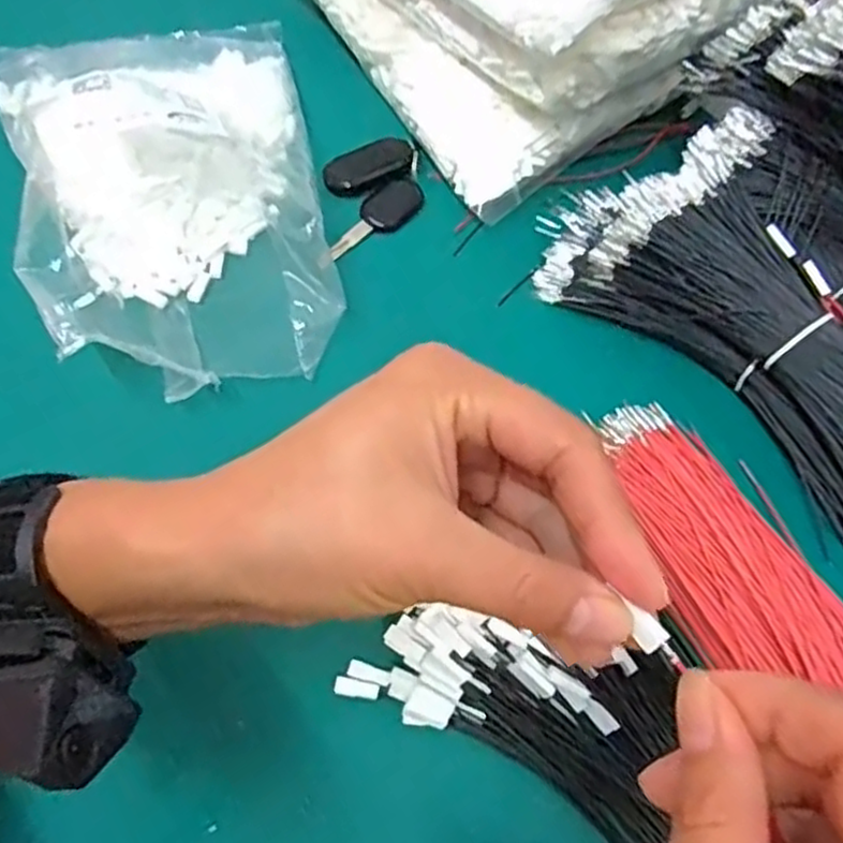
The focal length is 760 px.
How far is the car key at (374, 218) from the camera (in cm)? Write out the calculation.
Edge pixels: (329, 255), (422, 190)
Actual size ≈ 6.8 cm
Apparent size = √((422 - 329)² + (255 - 190)²) = 113 px
Depth = focal length × actual size / apparent size = 760 × 6.8 / 113 = 45.7 cm
